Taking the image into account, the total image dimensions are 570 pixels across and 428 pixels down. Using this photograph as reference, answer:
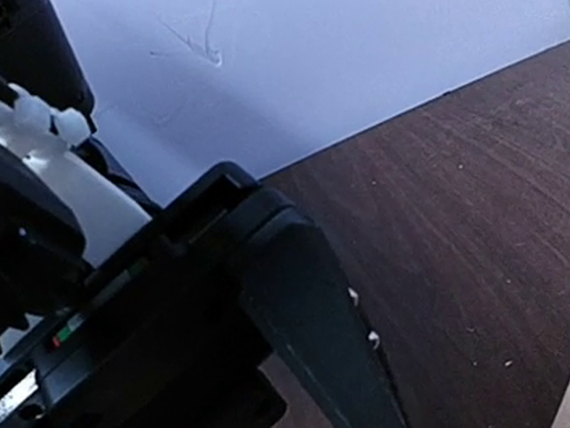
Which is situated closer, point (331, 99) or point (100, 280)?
point (100, 280)

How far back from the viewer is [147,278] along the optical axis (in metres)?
0.117

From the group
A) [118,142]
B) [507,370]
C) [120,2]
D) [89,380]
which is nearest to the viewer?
[89,380]

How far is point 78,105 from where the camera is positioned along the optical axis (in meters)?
0.158

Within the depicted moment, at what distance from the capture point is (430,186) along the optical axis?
19.31 inches

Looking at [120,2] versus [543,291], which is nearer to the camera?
[543,291]

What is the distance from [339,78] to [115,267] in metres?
0.566

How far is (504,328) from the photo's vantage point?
0.334m

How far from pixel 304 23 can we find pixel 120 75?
21.8cm

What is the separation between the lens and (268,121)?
654 mm

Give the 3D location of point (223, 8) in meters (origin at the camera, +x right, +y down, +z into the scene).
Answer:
(-0.063, -0.231, 0.585)

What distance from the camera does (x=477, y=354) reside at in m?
0.326

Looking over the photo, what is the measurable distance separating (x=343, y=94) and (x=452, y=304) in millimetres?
359

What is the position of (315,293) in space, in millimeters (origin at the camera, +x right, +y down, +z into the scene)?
(6, 15, 103)

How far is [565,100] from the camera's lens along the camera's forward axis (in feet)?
1.713

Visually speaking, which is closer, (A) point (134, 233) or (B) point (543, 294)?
(A) point (134, 233)

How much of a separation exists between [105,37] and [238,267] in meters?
0.537

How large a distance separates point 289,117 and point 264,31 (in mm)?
109

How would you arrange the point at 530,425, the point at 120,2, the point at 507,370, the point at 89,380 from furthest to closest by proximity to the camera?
the point at 120,2
the point at 507,370
the point at 530,425
the point at 89,380

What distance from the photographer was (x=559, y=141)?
18.51 inches

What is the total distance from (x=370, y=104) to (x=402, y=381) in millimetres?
419

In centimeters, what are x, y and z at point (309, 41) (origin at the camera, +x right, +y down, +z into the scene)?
(3.1, -20.2, 62.2)

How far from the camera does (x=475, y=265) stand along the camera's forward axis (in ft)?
1.279
